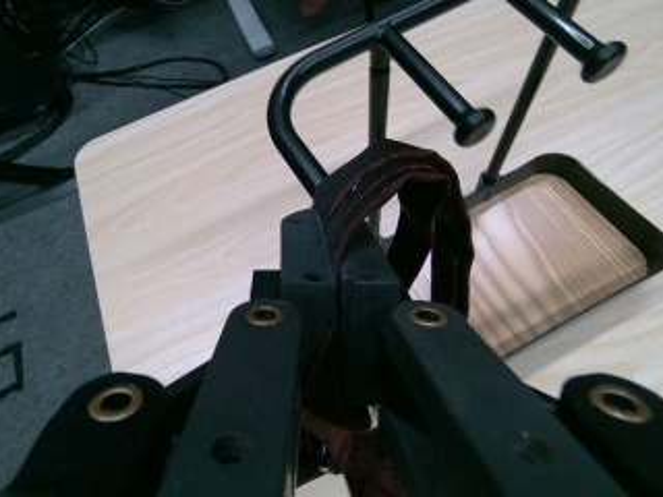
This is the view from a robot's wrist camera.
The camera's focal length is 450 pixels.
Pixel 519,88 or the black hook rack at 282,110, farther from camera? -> Pixel 519,88.
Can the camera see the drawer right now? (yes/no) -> No.
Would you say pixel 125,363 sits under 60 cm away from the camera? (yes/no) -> Yes.
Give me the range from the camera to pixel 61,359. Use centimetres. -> 95.3 cm.
